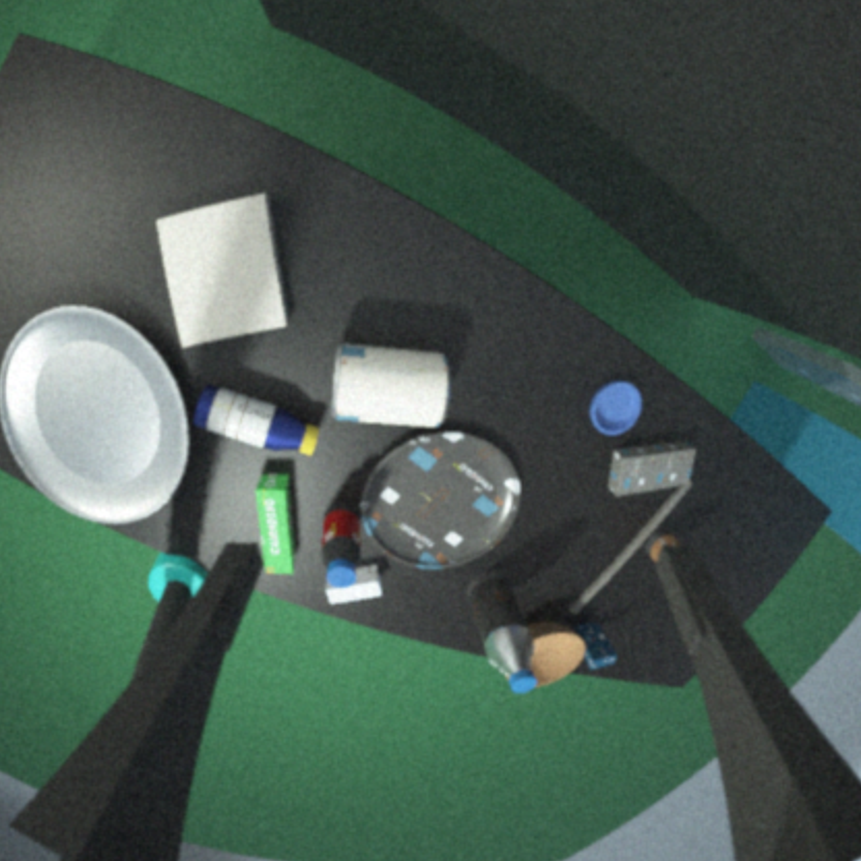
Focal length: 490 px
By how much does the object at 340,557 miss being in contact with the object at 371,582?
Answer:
About 2.3 inches.
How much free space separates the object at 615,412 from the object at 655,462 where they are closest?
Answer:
About 1.2 inches.
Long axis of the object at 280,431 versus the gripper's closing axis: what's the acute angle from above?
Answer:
About 24 degrees.
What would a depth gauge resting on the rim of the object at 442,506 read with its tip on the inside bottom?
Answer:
About 0.5 inches.
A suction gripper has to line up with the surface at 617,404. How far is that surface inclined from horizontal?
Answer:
About 0 degrees.
